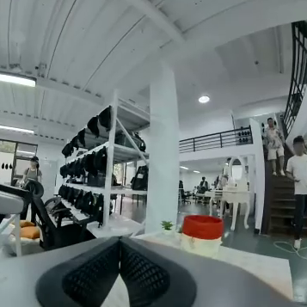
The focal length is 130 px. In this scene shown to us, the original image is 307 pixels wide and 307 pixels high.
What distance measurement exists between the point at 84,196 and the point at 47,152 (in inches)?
183.28

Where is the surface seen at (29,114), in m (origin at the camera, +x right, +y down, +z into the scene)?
(-3.362, -1.284, 2.607)

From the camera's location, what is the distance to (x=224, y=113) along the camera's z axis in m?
6.924

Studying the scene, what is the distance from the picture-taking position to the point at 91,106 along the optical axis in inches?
113.03

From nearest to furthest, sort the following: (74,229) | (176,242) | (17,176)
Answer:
(176,242) → (74,229) → (17,176)

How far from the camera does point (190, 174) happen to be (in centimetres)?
731.7

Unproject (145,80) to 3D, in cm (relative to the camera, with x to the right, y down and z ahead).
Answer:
(-7.6, -105.9, 181.3)

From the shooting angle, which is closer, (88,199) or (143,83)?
(88,199)

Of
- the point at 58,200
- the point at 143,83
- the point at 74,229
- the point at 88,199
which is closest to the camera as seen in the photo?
the point at 88,199

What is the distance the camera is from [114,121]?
1125mm

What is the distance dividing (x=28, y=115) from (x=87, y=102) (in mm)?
2230

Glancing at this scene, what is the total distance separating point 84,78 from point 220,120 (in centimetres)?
693.9

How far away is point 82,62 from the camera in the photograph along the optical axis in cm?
166.3

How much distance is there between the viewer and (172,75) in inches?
65.13

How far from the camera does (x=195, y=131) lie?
763.3 centimetres

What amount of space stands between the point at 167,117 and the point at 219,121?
6.738m

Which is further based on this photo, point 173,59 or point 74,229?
point 173,59

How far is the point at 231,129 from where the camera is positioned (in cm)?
665.5

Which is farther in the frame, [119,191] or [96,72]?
[96,72]

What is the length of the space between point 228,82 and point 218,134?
8.327ft

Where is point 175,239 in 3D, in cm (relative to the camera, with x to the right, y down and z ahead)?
(15.5, 52.1, 71.1)

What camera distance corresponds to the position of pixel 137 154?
1469 mm

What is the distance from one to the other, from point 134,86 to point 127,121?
74.9 cm
